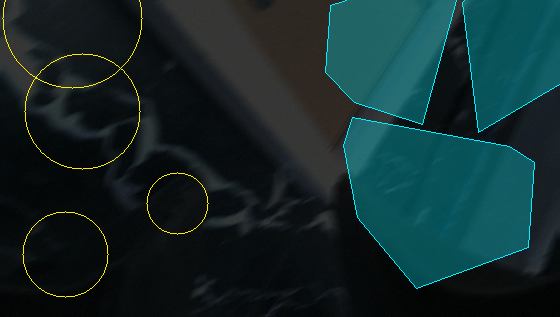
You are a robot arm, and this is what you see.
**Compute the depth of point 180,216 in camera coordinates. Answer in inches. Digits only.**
4

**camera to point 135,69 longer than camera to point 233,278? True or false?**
False.

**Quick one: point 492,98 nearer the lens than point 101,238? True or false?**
False.

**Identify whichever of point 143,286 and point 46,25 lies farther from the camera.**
point 46,25

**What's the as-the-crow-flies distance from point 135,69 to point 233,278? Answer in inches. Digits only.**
4

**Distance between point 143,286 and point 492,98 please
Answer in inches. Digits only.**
14

